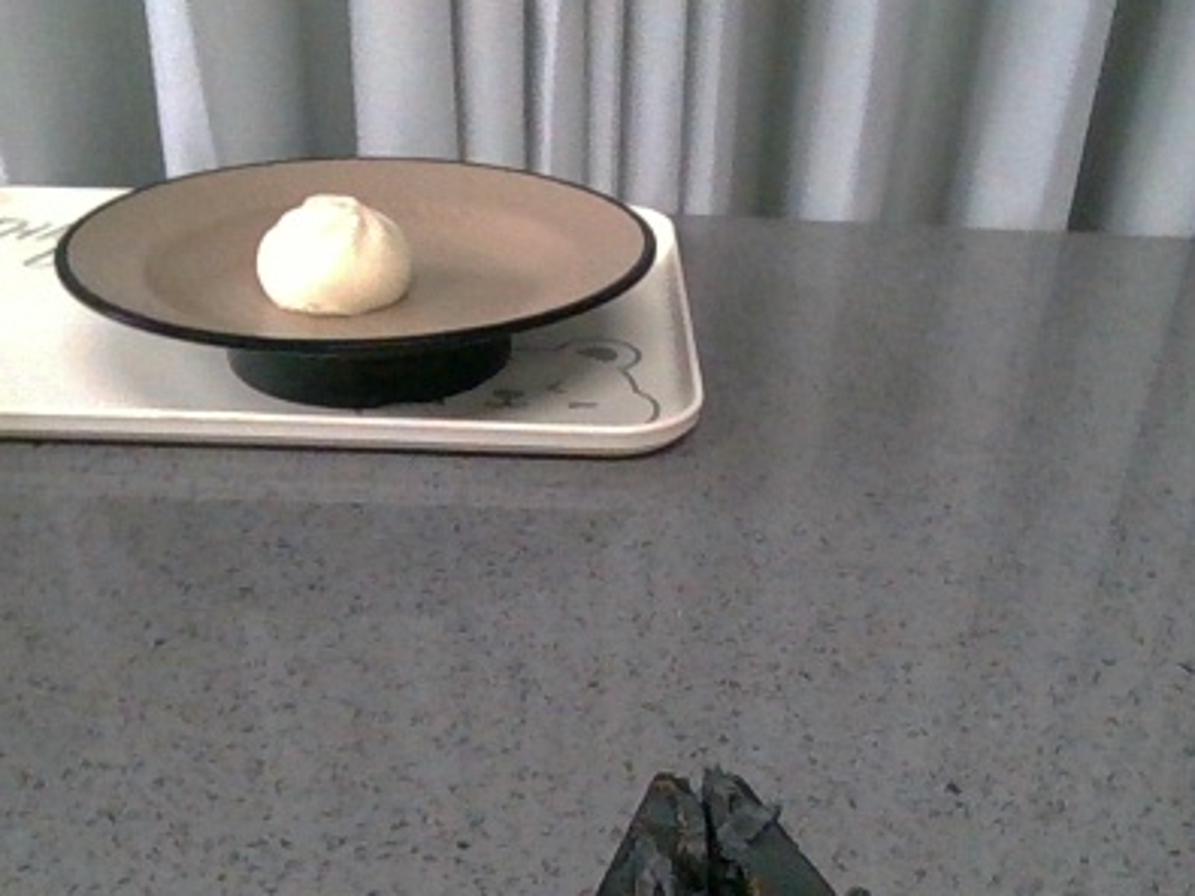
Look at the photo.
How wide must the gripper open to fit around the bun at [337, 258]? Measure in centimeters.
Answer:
5.7 centimeters.
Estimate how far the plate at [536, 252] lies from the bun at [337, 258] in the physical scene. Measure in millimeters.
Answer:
97 millimeters.
